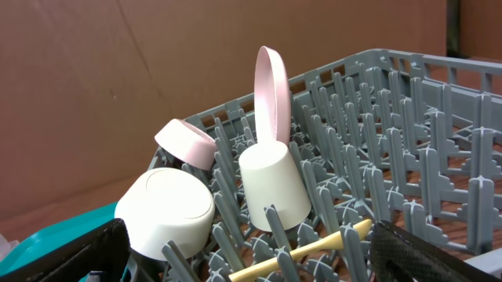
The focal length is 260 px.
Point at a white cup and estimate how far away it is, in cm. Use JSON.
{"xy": [272, 182], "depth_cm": 26.9}
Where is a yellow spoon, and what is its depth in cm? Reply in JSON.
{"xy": [330, 243], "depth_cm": 24.7}
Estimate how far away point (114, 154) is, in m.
0.639
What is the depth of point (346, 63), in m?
0.555
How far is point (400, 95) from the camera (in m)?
0.471
